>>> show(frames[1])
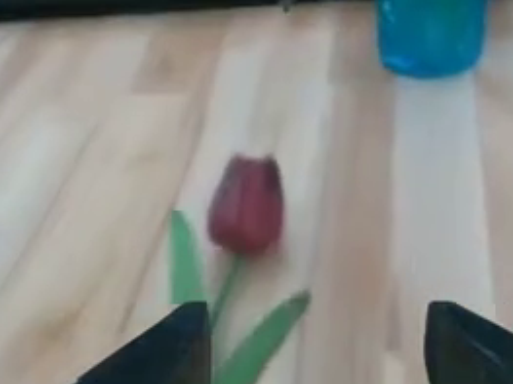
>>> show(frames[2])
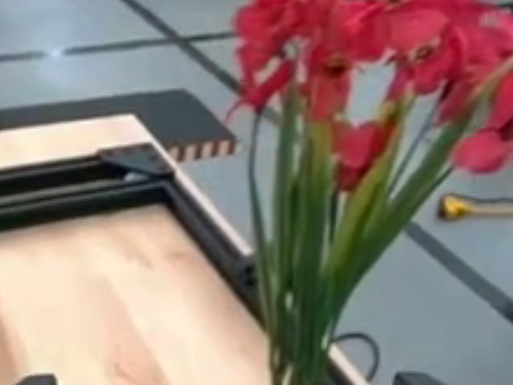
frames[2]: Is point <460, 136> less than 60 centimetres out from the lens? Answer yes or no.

Yes

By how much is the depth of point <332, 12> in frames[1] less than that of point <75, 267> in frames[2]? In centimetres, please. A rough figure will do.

18

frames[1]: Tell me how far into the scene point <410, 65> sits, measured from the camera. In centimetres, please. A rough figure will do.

38

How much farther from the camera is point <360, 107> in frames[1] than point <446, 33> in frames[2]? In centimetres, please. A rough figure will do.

12

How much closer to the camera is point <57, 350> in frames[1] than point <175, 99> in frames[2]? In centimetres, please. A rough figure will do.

281

